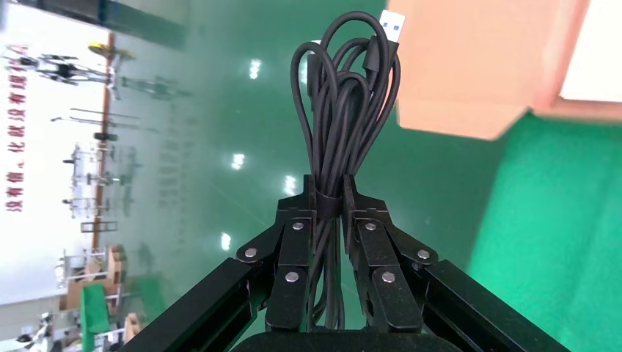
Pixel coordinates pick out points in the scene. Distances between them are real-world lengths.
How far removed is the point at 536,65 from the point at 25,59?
416.4 centimetres

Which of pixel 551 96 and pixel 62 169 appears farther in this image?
pixel 62 169

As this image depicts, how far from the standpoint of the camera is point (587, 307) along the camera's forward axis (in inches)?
13.78

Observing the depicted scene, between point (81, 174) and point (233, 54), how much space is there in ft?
10.73

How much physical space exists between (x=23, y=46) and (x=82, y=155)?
1109 mm

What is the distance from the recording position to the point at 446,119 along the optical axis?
1.422 ft

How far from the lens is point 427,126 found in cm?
45.0

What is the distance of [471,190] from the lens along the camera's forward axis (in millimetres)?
443

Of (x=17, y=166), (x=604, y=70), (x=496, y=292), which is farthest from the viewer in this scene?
(x=17, y=166)

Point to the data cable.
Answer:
[345, 110]

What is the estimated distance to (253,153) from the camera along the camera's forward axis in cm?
87.2

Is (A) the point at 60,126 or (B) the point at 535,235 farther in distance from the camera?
(A) the point at 60,126

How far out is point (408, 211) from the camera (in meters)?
0.51

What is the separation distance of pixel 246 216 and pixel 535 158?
710mm

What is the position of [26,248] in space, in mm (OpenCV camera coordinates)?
(-3116, 748, 3459)

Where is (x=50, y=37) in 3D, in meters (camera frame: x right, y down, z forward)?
(-2.551, -1.388, 3.087)

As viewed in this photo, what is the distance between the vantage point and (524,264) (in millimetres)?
395

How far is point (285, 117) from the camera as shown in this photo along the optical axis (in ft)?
2.47
